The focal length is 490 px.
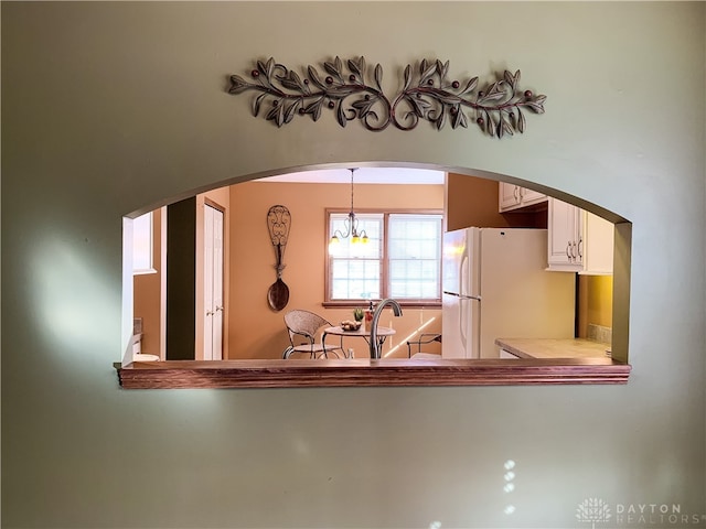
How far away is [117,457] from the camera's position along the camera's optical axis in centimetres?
163

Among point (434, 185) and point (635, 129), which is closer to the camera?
point (635, 129)

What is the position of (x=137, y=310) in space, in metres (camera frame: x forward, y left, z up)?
(3.39, 1.51, -0.32)

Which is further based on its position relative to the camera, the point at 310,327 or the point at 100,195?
the point at 310,327

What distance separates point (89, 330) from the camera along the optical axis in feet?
5.30

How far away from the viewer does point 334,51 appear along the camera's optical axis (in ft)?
5.39

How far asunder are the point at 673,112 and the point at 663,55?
207 millimetres

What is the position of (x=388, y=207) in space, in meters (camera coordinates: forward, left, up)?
(6.07, -0.45, 0.71)

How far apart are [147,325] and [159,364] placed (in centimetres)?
187

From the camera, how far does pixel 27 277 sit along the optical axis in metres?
1.60

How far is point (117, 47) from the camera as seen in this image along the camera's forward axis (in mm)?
1608

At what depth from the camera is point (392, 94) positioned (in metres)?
1.65

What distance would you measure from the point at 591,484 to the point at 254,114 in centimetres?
174

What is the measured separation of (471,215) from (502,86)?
2353mm

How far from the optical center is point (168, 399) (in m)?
1.63

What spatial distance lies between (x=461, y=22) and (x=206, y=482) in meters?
1.80

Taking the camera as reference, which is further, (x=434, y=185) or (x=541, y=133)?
(x=434, y=185)

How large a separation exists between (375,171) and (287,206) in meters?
1.35

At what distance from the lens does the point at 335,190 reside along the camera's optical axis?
6039mm

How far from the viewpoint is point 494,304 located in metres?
3.27

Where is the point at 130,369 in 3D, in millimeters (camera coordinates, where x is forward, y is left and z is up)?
(1607, 736, -349)
